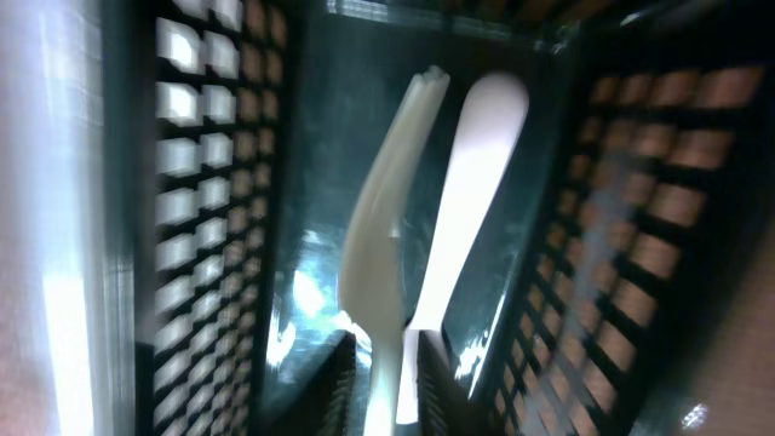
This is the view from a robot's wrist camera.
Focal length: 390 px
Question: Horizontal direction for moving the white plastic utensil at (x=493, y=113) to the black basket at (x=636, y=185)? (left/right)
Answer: right

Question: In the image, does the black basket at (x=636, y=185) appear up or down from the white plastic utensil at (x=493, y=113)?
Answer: down

